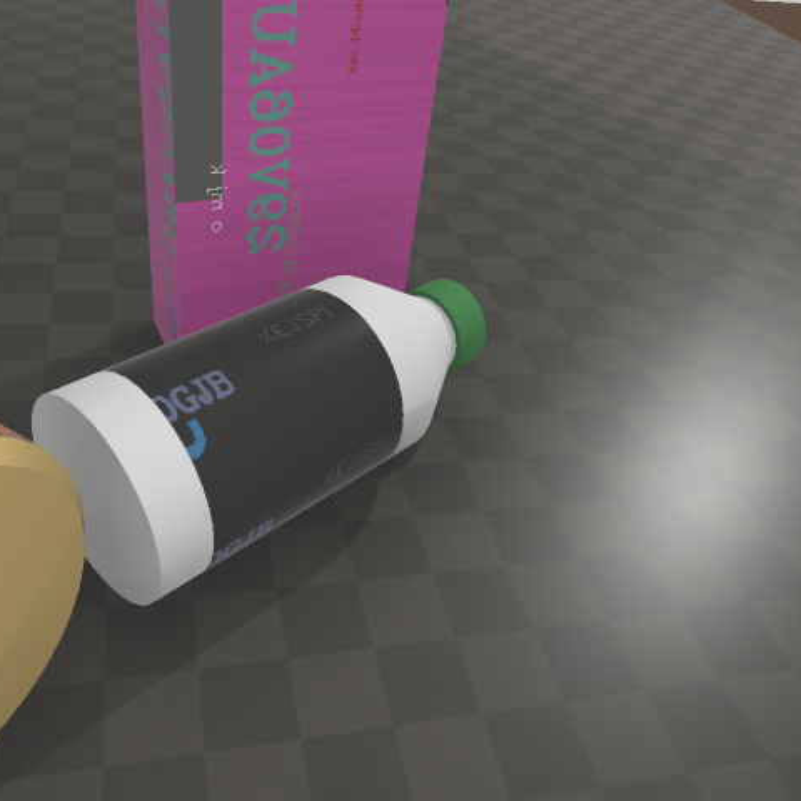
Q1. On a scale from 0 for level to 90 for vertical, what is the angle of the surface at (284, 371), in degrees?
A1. 26°

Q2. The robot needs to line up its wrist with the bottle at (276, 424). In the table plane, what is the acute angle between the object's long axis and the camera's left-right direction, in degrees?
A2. 47°

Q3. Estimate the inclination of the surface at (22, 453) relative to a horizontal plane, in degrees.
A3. 61°

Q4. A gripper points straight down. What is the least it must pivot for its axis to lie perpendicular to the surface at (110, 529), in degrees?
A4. 90°

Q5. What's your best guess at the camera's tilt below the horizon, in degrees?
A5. 38°

